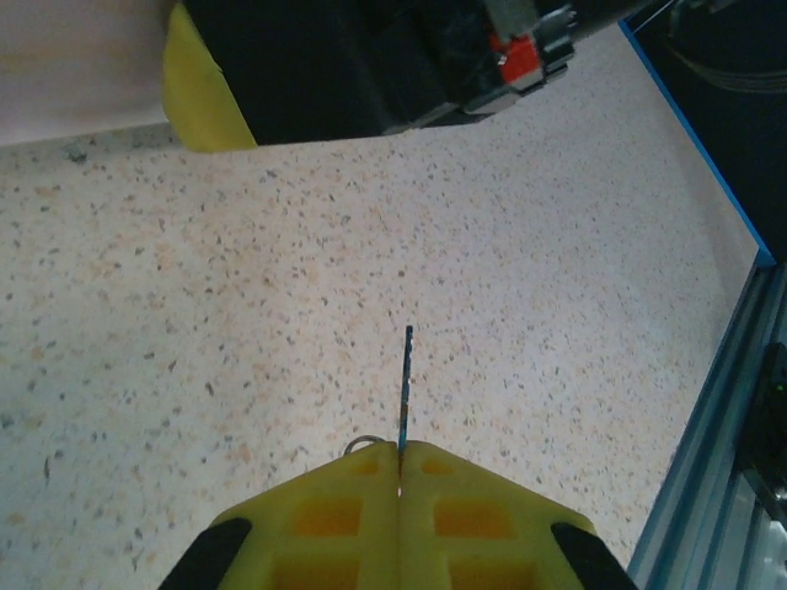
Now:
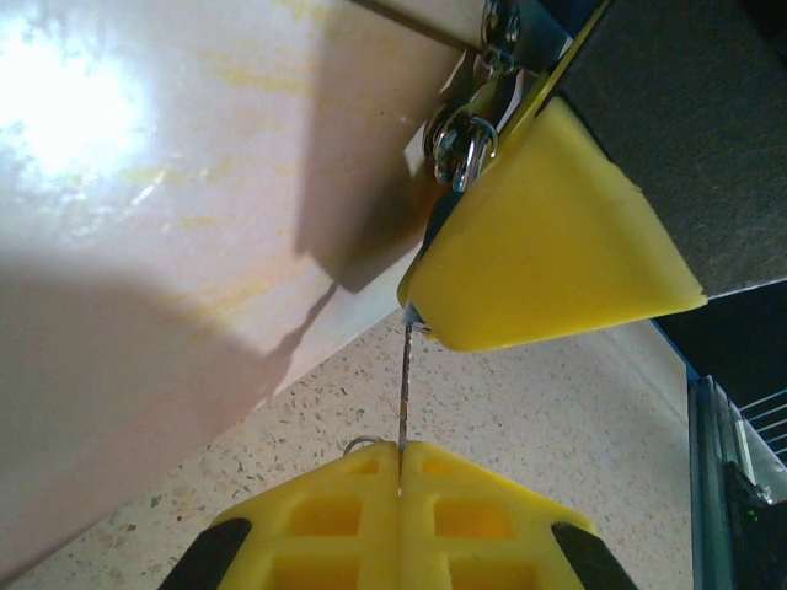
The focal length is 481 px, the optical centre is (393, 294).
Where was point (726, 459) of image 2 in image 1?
[774, 342]
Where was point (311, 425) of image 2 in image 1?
[293, 220]
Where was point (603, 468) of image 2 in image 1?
[611, 318]
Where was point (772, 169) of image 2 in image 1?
out of view
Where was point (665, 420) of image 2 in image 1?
[710, 292]
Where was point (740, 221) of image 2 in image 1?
out of view
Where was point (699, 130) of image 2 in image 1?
out of view
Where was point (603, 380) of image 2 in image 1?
[640, 241]
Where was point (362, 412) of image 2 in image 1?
[348, 218]
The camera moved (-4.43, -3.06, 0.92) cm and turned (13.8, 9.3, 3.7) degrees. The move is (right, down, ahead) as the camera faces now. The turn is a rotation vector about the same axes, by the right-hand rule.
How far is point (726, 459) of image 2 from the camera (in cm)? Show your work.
Match in image 1: (774, 342)
Lens distortion: small
With the camera's turn undone = (774, 342) rotated by (-13.8, -9.3, -3.7) degrees = (680, 431)
Parallax in x = 680 − 726 = -46 px
Pixels from centre = 680 − 393 = 287 px
Depth = (focal length × move right − pixels from centre × move ahead) ÷ parallax = (481 × (-4.43) − 287 × 0.92) ÷ (-46) = (-2130.83 − 264.04) ÷ (-46) = -2394.87 ÷ (-46) = 52.1 cm
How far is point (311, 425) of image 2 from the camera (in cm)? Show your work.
Match in image 1: (293, 220)
Lens distortion: small
With the camera's turn undone = (293, 220) rotated by (-13.8, -9.3, -3.7) degrees = (208, 345)
Parallax in x = 208 − 311 = -103 px
Pixels from centre = 208 − 393 = -185 px
Depth = (focal length × move right − pixels from centre × move ahead) ÷ parallax = (481 × (-4.43) − (-185) × 0.92) ÷ (-103) = (-2130.83 − (-170.2)) ÷ (-103) = -1960.63 ÷ (-103) = 19.0 cm
